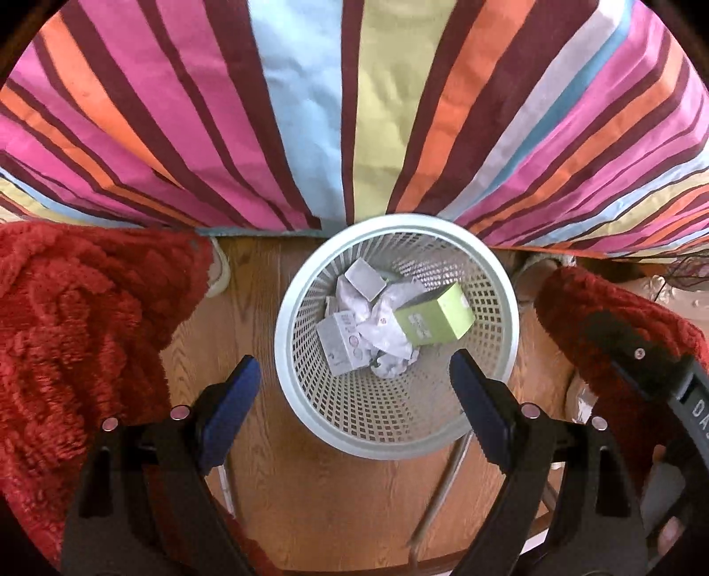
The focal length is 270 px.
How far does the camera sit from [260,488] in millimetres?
469

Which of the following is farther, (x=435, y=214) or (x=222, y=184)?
(x=435, y=214)

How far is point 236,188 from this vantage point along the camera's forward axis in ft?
0.578

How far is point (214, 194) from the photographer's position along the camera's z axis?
18.1 centimetres

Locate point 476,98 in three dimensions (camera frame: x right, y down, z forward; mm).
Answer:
(55, -86, 92)

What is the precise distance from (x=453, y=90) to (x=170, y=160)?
0.160m

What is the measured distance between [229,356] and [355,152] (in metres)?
0.447

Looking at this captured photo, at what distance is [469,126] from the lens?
11.2 cm

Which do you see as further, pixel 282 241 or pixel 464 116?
pixel 282 241

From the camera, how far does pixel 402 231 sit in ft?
0.841

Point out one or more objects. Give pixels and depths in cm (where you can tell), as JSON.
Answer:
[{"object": "grey box", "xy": [344, 348], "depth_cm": 34.5}, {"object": "pale mesh wastebasket", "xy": [492, 284]}, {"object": "striped bedspread", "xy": [310, 111], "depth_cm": 10.5}, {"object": "green box", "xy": [437, 319], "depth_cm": 30.9}]

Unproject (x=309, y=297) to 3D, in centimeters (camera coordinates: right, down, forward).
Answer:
(-4.6, 1.0, 27.9)

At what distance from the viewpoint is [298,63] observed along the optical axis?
76mm

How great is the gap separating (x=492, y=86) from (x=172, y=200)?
0.233m

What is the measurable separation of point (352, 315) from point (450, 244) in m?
0.163

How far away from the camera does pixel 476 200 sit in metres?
0.190

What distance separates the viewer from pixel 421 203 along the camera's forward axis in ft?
0.705

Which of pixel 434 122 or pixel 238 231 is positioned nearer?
pixel 434 122
